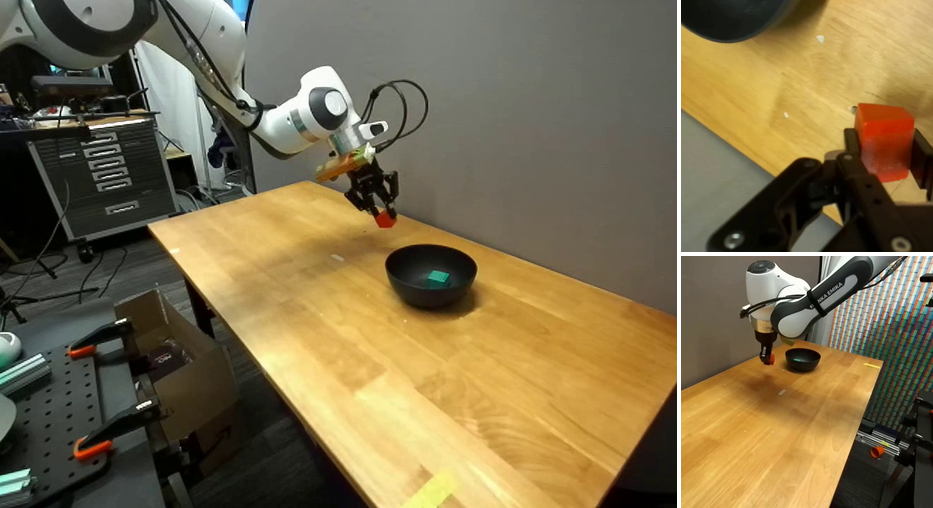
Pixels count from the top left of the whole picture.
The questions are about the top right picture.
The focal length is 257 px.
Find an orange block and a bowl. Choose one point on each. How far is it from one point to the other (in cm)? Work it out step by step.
Orange block: at (884, 120), depth ≈ 14.8 cm
Bowl: at (733, 20), depth ≈ 23.6 cm
Offset across the image ≈ 15.5 cm
Depth offset = 23.6 - 14.8 = 8.8 cm
Distance = √(offset across the image² + depth offset²) = √(15.5² + 8.8²) = 17.8 cm
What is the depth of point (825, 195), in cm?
11.9
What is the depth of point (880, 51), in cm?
22.1
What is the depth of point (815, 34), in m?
0.239
